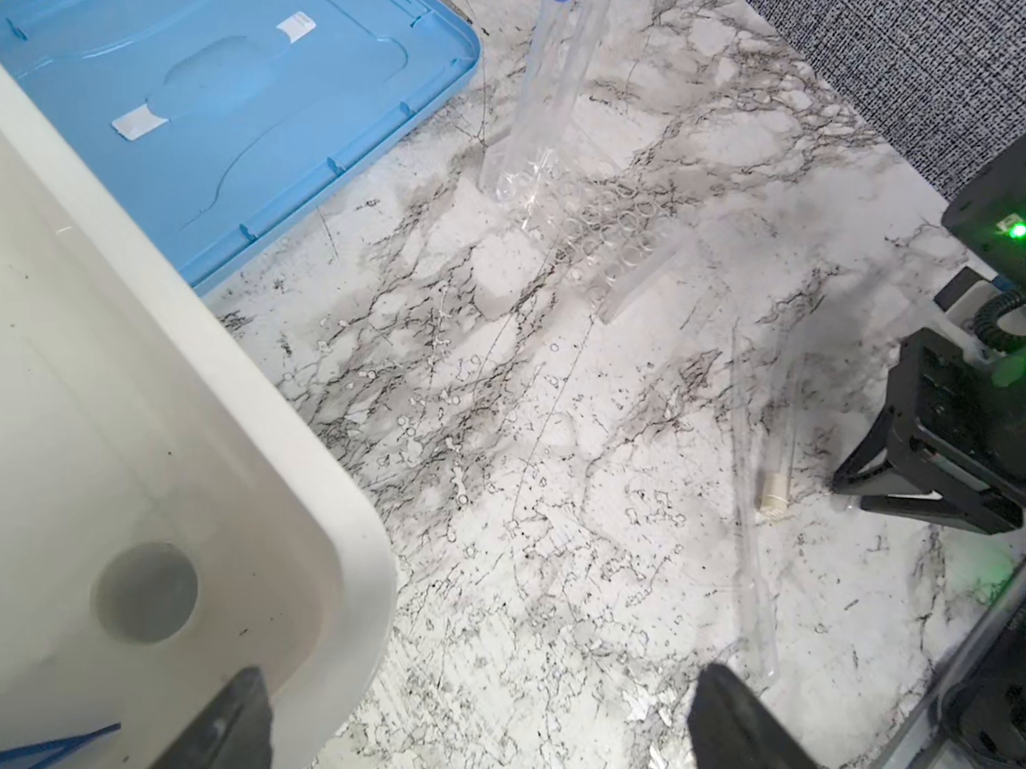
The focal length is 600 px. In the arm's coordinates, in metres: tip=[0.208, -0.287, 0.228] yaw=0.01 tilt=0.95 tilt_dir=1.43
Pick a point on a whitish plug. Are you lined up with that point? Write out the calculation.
Whitish plug: at (775, 500)
Spot straight below the gripper: (381, 695)
Error right in the image ~ 0.226 m
Error up in the image ~ 0.094 m
Image right, in the arm's axes = (cos(yaw), sin(yaw)) = (cos(0.01), sin(0.01)) = (1.000, 0.010)
Image up, in the arm's axes = (-sin(yaw), cos(yaw)) = (-0.010, 1.000)
Move = error right * image right + error up * image up = 0.226 * (1.000, 0.010) + 0.094 * (-0.010, 1.000) = (0.225, 0.096) m
Goal = tip + move = (0.208, -0.287) + (0.225, 0.096) = (0.433, -0.191) m
Length of the move = sqrt(0.225**2 + 0.096**2) = 0.245 m
Lined up (within 0.02 m)? 0.245 >= 0.02, so no
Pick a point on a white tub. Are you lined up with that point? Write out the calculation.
White tub: at (247, 405)
Spot straight below the gripper: (381, 695)
Error right in the image ~ -0.050 m
Error up in the image ~ 0.066 m
Image right, in the arm's axes = (cos(yaw), sin(yaw)) = (cos(0.01), sin(0.01)) = (1.000, 0.010)
Image up, in the arm's axes = (-sin(yaw), cos(yaw)) = (-0.010, 1.000)
Move = error right * image right + error up * image up = -0.050 * (1.000, 0.010) + 0.066 * (-0.010, 1.000) = (-0.051, 0.066) m
Goal = tip + move = (0.208, -0.287) + (-0.051, 0.066) = (0.157, -0.221) m
Length of the move = sqrt((-0.051)**2 + 0.066**2) = 0.083 m
Lined up (within 0.02 m)? 0.083 >= 0.02, so no
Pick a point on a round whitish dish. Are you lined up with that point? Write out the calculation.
Round whitish dish: at (148, 592)
Spot straight below the gripper: (381, 695)
Error right in the image ~ -0.115 m
Error up in the image ~ 0.042 m
Image right, in the arm's axes = (cos(yaw), sin(yaw)) = (cos(0.01), sin(0.01)) = (1.000, 0.010)
Image up, in the arm's axes = (-sin(yaw), cos(yaw)) = (-0.010, 1.000)
Move = error right * image right + error up * image up = -0.115 * (1.000, 0.010) + 0.042 * (-0.010, 1.000) = (-0.115, 0.041) m
Goal = tip + move = (0.208, -0.287) + (-0.115, 0.041) = (0.093, -0.246) m
Length of the move = sqrt((-0.115)**2 + 0.041**2) = 0.122 m
Lined up (within 0.02 m)? 0.122 >= 0.02, so no
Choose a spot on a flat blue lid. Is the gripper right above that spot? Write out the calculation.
Flat blue lid: at (228, 72)
Spot straight below the gripper: (381, 695)
Error right in the image ~ -0.131 m
Error up in the image ~ 0.367 m
Image right, in the arm's axes = (cos(yaw), sin(yaw)) = (cos(0.01), sin(0.01)) = (1.000, 0.010)
Image up, in the arm's axes = (-sin(yaw), cos(yaw)) = (-0.010, 1.000)
Move = error right * image right + error up * image up = -0.131 * (1.000, 0.010) + 0.367 * (-0.010, 1.000) = (-0.135, 0.366) m
Goal = tip + move = (0.208, -0.287) + (-0.135, 0.366) = (0.073, 0.079) m
Length of the move = sqrt((-0.135)**2 + 0.366**2) = 0.390 m
Lined up (within 0.02 m)? 0.390 >= 0.02, so no
